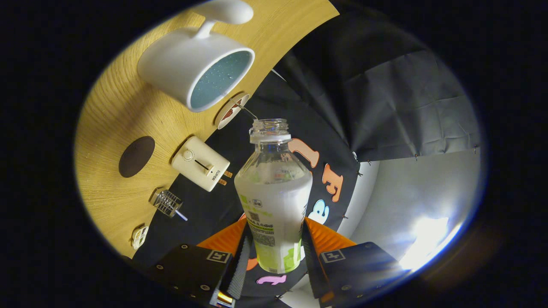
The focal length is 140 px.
| the spot at pixel (352, 113) or the spot at pixel (312, 249) in front | The spot at pixel (312, 249). |
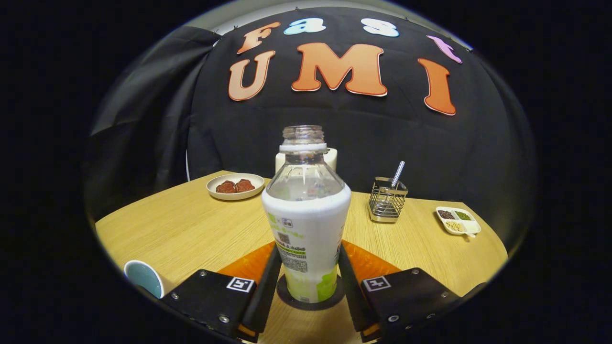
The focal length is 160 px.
| the bottle at (306, 224) or the spot at pixel (422, 244) in front | The bottle at (306, 224). |
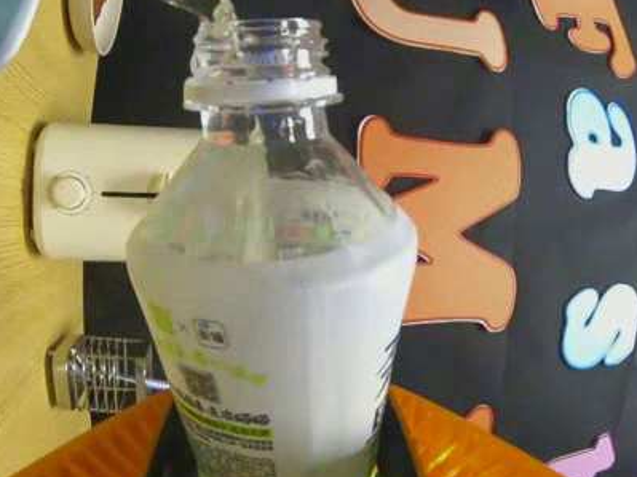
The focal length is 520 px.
| the spot at pixel (241, 96) or the spot at pixel (99, 230) in front | The spot at pixel (241, 96). |
